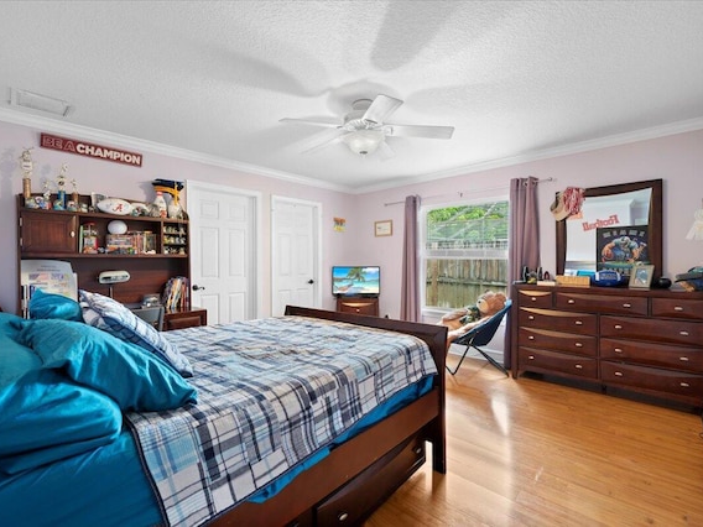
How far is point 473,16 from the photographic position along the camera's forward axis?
1.79m

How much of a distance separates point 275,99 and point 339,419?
7.36 feet

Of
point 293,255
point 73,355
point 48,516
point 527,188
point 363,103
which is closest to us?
point 48,516

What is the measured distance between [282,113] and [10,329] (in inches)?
88.6

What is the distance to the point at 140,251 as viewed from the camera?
331 centimetres

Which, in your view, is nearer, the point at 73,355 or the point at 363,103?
the point at 73,355

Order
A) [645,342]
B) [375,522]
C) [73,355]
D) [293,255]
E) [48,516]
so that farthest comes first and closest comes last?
1. [293,255]
2. [645,342]
3. [375,522]
4. [73,355]
5. [48,516]

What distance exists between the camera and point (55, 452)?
0.83m

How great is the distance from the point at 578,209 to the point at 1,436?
4.47 meters

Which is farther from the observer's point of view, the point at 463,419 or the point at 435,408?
the point at 463,419

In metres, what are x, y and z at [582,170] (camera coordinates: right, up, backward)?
(2.39, 0.97, -3.78)

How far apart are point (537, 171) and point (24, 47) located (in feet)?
14.7

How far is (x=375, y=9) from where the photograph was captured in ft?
5.64

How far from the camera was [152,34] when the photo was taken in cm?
187

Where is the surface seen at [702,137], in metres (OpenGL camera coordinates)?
(3.03, 1.09, -3.20)

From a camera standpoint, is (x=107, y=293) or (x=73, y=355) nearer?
(x=73, y=355)

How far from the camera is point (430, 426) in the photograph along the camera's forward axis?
7.05 ft

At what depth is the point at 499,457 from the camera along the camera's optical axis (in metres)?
2.29

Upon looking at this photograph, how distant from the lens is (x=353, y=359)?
1.75m

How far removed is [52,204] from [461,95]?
3.40m

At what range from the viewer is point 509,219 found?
4.23 meters

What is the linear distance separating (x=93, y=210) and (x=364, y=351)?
281cm

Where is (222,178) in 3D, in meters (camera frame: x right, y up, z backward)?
(-1.54, 1.00, -4.13)
